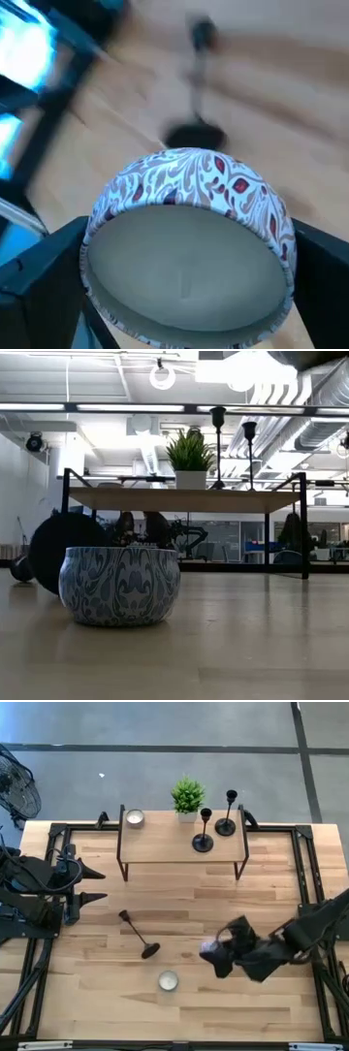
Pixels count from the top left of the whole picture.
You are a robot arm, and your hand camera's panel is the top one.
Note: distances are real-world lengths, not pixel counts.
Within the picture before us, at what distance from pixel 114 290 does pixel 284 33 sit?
0.344m

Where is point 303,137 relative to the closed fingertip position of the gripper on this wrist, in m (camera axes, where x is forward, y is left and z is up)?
(0.200, -0.118, 0.054)

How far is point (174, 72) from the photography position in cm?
44.3

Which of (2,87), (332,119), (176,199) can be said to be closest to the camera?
(176,199)

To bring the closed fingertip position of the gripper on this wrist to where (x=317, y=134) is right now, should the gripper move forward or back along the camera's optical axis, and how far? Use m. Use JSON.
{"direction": "forward", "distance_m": 0.192}

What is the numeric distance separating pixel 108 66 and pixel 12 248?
0.400m

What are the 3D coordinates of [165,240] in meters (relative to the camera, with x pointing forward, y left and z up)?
(0.097, 0.003, -0.020)

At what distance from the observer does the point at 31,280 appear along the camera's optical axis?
6.2 centimetres

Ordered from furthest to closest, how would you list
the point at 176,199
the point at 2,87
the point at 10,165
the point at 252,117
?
the point at 2,87
the point at 10,165
the point at 252,117
the point at 176,199

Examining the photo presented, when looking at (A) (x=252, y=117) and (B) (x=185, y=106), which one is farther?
(B) (x=185, y=106)

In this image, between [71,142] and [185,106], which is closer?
[185,106]

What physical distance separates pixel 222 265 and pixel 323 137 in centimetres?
24.2

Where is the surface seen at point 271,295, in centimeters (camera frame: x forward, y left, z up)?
(9.6, -2.9, -3.7)

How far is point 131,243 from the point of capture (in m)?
0.097

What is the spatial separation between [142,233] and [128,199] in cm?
1.8

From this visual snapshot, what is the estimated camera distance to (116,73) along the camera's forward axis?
1.743 feet

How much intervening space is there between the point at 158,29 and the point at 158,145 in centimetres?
19.8

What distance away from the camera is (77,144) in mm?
548

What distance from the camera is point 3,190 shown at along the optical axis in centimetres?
58.2

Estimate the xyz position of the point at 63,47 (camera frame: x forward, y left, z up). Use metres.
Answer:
(0.650, 0.234, 0.267)

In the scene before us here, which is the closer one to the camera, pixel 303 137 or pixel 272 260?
pixel 272 260

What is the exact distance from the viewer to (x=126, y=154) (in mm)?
463

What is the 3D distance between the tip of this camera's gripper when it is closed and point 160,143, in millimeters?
323

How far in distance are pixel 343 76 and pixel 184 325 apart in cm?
28.5

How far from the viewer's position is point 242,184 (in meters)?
0.083

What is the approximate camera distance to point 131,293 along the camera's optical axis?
0.105 meters

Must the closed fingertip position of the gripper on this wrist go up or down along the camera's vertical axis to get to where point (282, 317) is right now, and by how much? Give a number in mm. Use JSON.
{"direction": "down", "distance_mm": 24}
